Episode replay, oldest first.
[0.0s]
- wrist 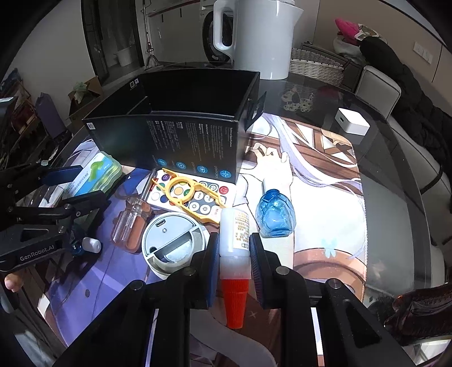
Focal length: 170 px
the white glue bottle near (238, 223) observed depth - 11.6 cm
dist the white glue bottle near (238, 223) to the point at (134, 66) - 305.0 cm
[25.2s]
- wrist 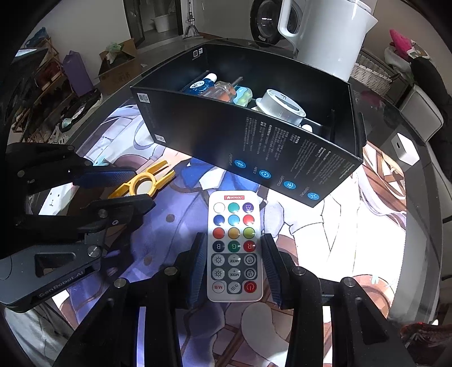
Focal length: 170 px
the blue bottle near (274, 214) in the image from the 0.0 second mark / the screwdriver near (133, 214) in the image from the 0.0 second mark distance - 11.3 cm
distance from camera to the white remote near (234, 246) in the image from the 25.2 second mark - 12.1 cm
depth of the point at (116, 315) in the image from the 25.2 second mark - 4.3 cm
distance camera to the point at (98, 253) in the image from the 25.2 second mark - 6.9 cm
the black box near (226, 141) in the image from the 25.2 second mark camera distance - 12.2 cm
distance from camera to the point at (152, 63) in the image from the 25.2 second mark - 116.6 cm
